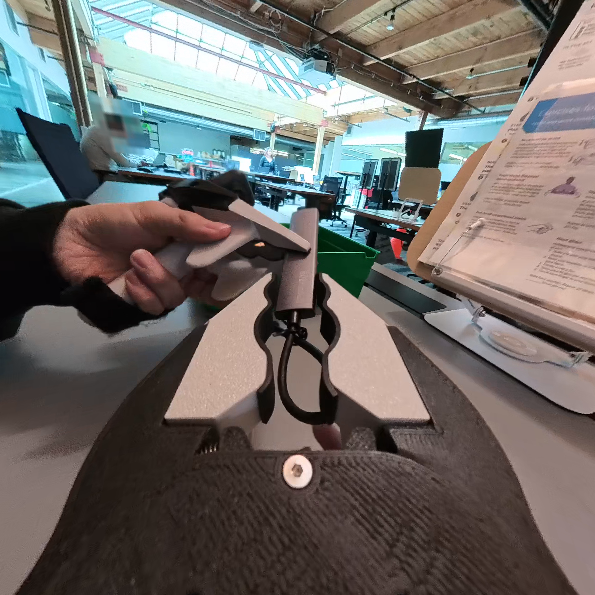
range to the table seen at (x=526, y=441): 9.6 inches
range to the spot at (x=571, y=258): 10.9 inches
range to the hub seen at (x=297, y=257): 6.2 inches
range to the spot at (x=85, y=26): 159.6 inches
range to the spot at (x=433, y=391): 2.7 inches
